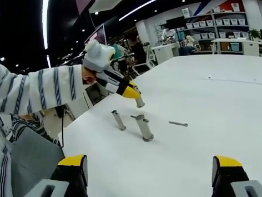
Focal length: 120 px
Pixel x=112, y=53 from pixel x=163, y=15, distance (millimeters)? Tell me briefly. Measured point to point, pixel x=112, y=53 and pixel x=163, y=15 are 6137mm apart.
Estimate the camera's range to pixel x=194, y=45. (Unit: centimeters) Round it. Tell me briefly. The distance from the camera to pixel x=194, y=45 is 345cm.
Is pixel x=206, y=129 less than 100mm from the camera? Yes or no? no
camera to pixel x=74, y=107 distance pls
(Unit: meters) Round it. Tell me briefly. The camera is separated from pixel x=74, y=107 by 1.98m.
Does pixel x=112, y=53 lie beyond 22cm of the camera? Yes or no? yes
